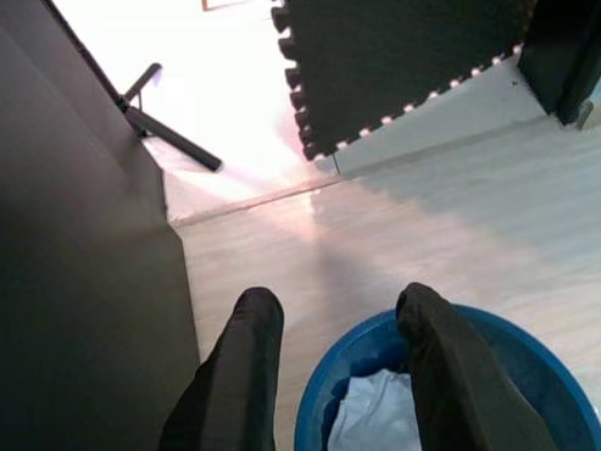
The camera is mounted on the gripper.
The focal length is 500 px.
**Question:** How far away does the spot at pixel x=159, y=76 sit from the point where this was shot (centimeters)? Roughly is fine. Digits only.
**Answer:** 111

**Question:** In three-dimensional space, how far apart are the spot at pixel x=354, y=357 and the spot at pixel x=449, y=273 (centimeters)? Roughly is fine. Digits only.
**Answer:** 32

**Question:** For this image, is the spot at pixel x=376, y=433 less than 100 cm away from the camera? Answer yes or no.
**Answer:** yes

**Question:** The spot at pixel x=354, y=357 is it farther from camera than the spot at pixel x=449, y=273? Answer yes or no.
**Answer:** no

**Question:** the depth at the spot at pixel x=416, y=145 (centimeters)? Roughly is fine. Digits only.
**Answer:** 94

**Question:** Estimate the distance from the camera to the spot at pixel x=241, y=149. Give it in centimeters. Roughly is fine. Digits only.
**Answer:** 99

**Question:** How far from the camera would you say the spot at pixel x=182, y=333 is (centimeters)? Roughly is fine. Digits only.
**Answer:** 76

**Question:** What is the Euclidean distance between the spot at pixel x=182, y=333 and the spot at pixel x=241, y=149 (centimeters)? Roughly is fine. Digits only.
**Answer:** 40

